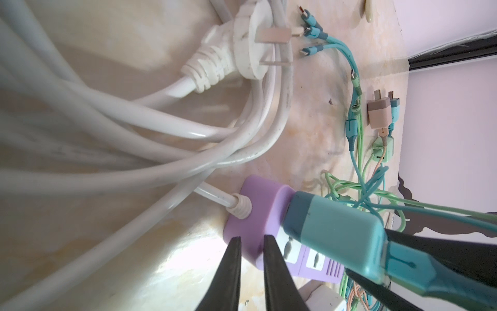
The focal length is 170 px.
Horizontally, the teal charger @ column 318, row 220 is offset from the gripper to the right.
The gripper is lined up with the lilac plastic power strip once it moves 0.5 inches right and 0.7 inches up.
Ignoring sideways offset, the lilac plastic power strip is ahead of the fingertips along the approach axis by 0.8 inches.
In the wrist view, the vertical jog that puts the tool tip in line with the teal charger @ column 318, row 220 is 0.4 inches up.
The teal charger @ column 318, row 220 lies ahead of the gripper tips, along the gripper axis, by 0.3 inches.
